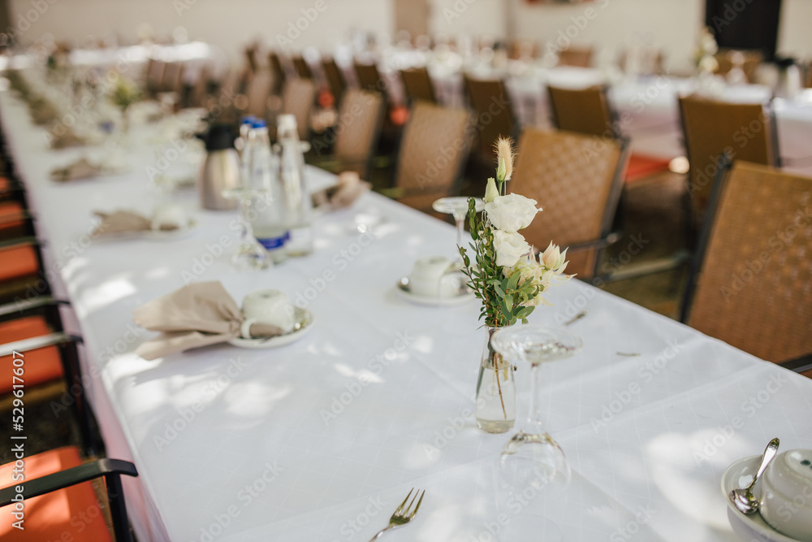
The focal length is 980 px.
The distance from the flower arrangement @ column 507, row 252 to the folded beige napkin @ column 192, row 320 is 0.57 m.
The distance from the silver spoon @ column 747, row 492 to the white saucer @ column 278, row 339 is 0.71 m.
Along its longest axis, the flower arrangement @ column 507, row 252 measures 0.22 m.
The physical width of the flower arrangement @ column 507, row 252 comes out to 0.13 m.
